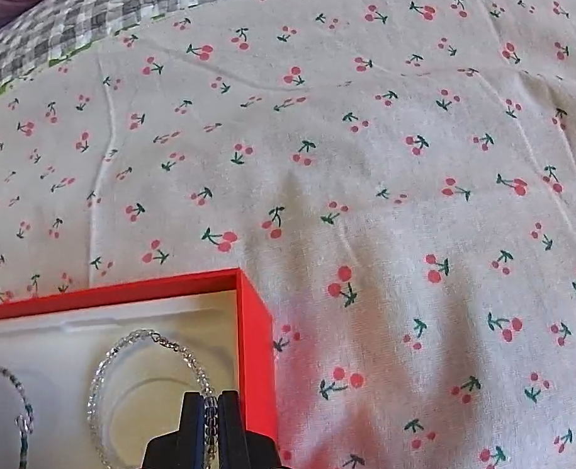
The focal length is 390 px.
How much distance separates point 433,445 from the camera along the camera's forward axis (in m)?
0.12

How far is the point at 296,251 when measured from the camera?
181mm

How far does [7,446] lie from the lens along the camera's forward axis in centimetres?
12.6

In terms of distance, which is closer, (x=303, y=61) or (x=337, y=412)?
(x=337, y=412)

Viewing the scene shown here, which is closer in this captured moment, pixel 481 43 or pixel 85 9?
pixel 481 43

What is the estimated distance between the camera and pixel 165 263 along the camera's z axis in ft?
0.63

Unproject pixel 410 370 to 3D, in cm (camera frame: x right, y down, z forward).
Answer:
(5.2, 5.2, 14.6)

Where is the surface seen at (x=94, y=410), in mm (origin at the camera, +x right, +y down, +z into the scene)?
(-78, 71, 131)

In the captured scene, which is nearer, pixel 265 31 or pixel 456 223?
pixel 456 223

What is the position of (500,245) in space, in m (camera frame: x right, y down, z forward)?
(0.103, 0.001, 0.167)

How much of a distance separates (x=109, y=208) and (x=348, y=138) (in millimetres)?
139

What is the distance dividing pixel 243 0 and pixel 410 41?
0.12 metres

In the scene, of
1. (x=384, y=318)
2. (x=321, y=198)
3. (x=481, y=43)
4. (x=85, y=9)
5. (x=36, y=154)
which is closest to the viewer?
(x=384, y=318)

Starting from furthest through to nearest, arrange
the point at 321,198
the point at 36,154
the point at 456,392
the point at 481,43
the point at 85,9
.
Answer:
the point at 85,9, the point at 36,154, the point at 481,43, the point at 321,198, the point at 456,392

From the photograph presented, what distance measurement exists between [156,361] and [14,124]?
0.26 metres

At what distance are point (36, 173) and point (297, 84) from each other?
0.20 metres

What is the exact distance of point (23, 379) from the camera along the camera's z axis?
5.47 inches

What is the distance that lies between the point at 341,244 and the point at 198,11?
0.649 ft

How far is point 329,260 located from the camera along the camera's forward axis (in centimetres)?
17.5

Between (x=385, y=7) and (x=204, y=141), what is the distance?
16.0 centimetres

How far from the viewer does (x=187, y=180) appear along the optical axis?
207 mm

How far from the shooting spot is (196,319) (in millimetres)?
139

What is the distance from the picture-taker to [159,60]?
0.25 metres
